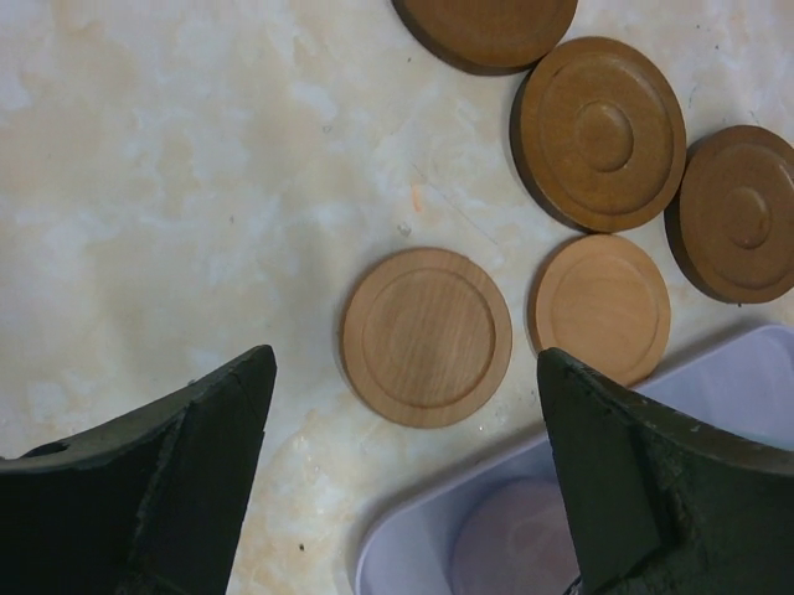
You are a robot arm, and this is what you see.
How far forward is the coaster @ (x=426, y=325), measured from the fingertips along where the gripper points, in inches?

2.5 in along the approach axis.

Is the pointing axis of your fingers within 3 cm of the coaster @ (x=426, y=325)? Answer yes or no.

No.

